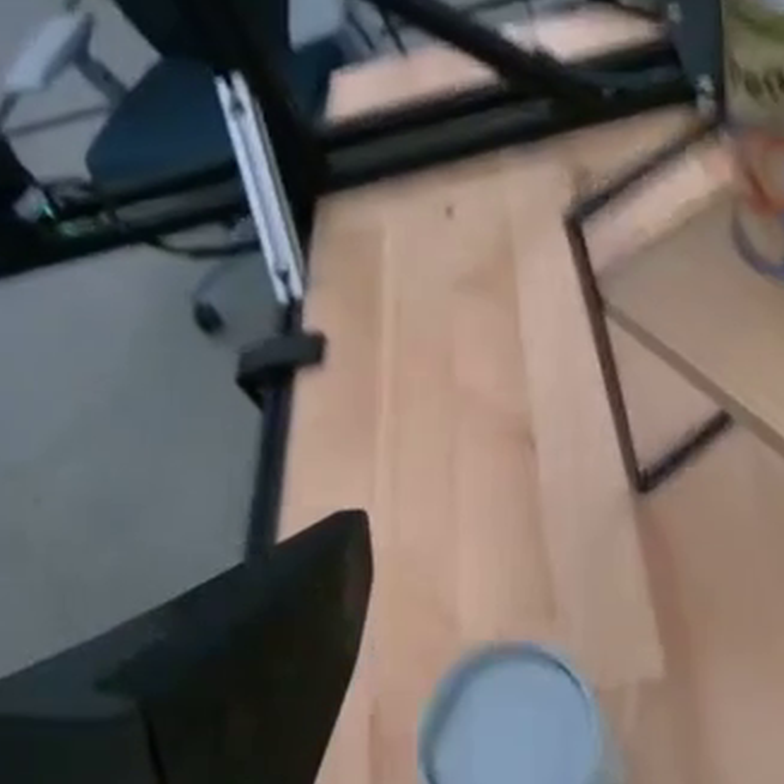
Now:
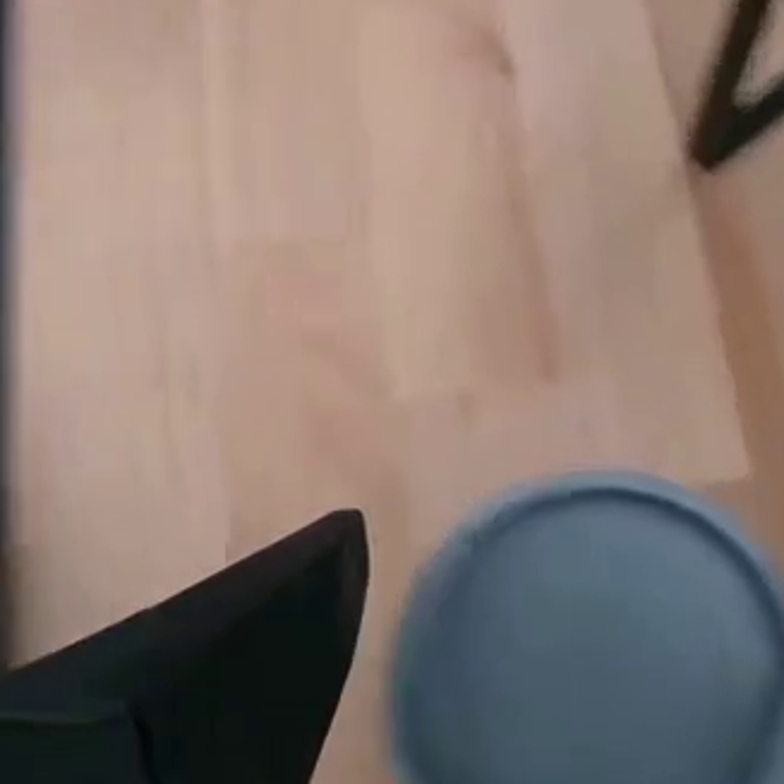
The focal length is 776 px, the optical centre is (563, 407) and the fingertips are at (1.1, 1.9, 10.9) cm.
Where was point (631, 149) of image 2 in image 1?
[599, 483]
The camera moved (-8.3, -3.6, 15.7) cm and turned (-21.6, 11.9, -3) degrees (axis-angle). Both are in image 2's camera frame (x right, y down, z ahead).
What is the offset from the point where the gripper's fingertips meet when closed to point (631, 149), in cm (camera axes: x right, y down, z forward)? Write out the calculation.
Same point in image 1: (599, 483)
Lens distortion: small
Without the rotation = (599, 483) rotated by (21.6, -11.9, 3) degrees = (437, 180)
Parallax in x = 437 − 631 = -194 px
Pixels from centre = 437 − 563 = -126 px
Depth = (focal length × move right − pixels from centre × move ahead) ÷ parallax = (776 × (-8.3) − (-126) × 15.7) ÷ (-194) = (-6440.8 − (-1978.2)) ÷ (-194) = -4462.6 ÷ (-194) = 23.0 cm
Right of the camera = (x − centre x) × depth ÷ focal length = (631 − 563) × 23.0 ÷ 776 = 2.0 cm
Down from the camera = (y − centre y) × depth ÷ focal length = (149 − 407) × 23.0 ÷ 776 = -7.6 cm
From the fingertips = (right, down, depth) − fingertips = (2.0, -7.6, 23.0) − (1.1, 1.9, 10.9) = (0.9, -9.5, 12.1) cm
If I closed now, would that point be between the fingertips? no
